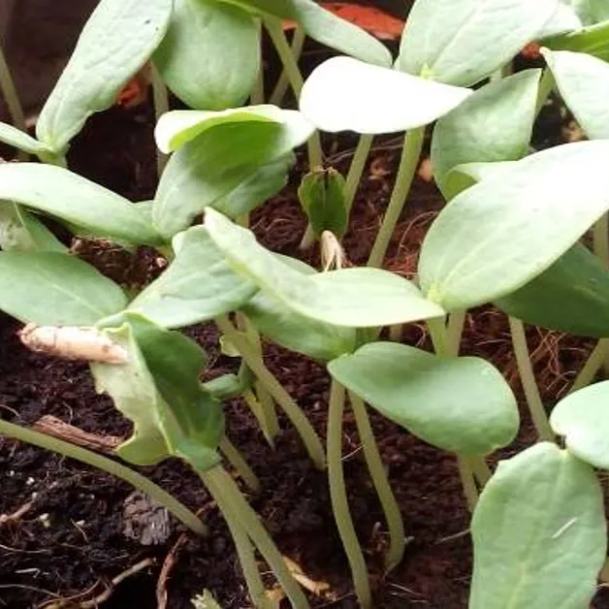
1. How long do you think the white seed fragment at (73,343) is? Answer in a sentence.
I'd guess 1.5 cm.
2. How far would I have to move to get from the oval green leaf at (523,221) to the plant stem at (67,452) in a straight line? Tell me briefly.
8.2 cm
